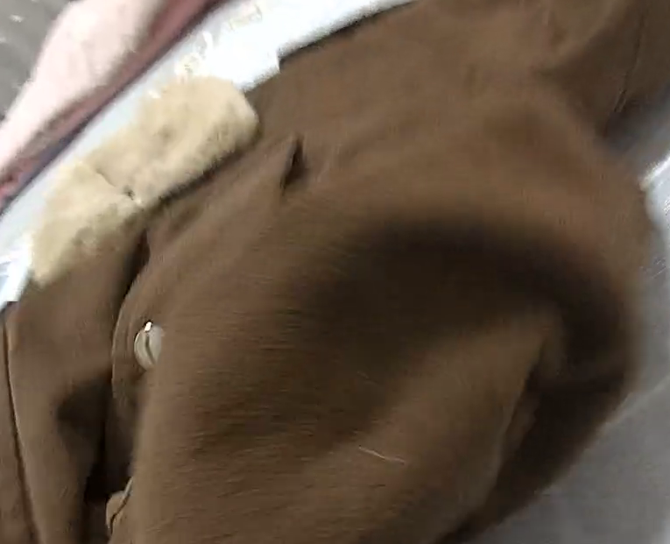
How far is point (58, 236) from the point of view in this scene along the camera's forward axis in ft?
1.28

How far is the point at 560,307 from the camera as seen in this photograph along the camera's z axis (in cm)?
10.3

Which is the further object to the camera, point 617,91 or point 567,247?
point 617,91

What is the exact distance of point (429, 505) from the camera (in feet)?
0.25

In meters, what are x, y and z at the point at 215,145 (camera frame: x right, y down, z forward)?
(-0.073, -0.082, 0.338)

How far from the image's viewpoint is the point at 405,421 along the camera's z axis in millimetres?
84

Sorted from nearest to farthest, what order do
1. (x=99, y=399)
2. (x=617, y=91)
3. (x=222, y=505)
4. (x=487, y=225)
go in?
(x=222, y=505) < (x=487, y=225) < (x=99, y=399) < (x=617, y=91)

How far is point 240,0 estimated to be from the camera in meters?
0.64

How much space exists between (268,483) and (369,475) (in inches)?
0.60

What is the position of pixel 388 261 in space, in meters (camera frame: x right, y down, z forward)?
(0.009, -0.002, 0.093)

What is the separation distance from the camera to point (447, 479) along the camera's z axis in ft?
0.26

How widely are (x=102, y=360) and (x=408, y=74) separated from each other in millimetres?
217

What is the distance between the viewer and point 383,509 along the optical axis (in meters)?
0.07

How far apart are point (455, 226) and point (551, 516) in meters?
0.10

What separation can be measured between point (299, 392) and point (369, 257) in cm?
2.6

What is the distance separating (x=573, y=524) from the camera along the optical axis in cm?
13.7

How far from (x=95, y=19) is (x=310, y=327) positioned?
754 mm

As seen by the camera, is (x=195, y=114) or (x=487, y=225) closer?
(x=487, y=225)

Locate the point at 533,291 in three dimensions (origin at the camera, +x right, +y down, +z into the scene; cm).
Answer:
(3.9, 0.2, 10.1)

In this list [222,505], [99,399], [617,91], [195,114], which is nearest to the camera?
[222,505]

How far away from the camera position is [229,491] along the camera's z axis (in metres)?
0.07

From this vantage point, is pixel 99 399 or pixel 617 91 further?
pixel 617 91
